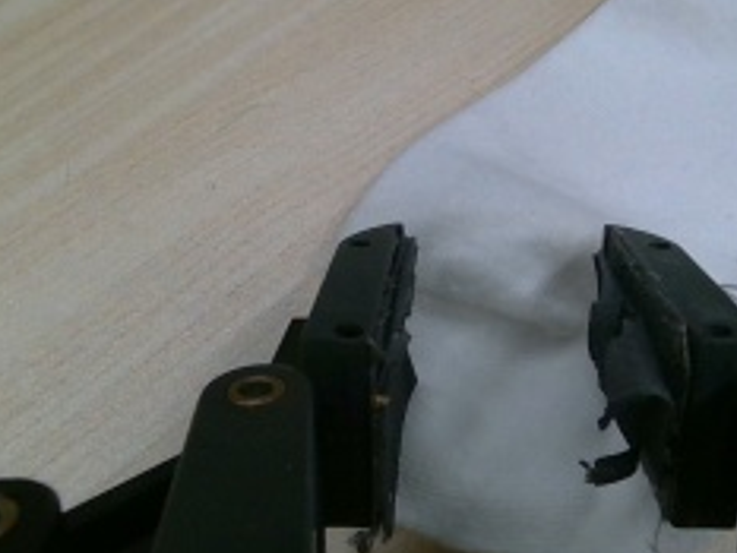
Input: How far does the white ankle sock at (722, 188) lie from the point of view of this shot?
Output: 13cm
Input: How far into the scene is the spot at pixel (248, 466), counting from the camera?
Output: 6cm
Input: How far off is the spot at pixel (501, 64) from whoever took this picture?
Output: 14cm
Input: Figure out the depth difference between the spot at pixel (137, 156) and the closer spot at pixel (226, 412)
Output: 7cm
